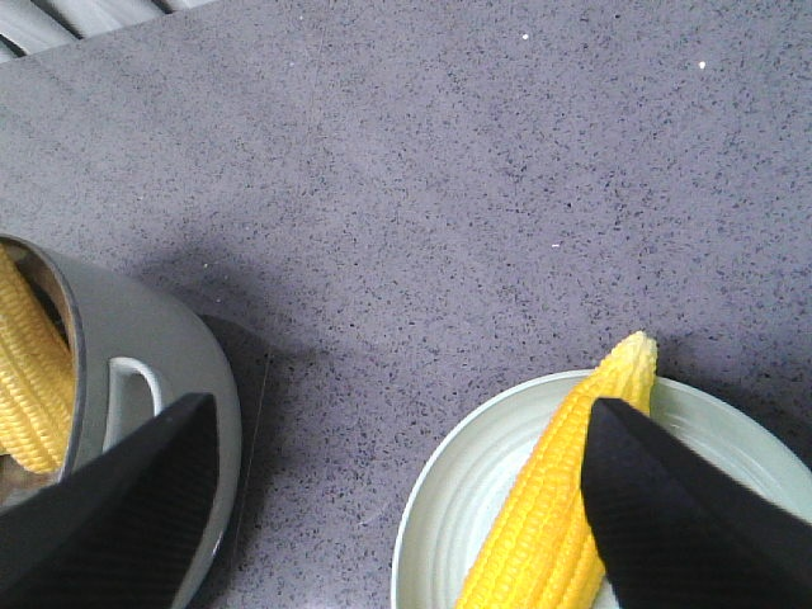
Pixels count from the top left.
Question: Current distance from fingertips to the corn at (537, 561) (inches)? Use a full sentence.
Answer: From the fingertips, the distance to the corn at (537, 561) comes to 6.8 inches.

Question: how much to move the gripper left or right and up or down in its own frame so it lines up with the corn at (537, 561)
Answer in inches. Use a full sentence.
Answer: Aligning the claw with the corn at (537, 561) in the end effector's frame takes 2.2 inches to the right and 5.1 inches down.

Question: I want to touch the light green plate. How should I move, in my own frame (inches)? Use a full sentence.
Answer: To land the fingertips on the light green plate, translate the gripper 1.2 inches to the right, 5.5 inches down and 6.3 inches forward.

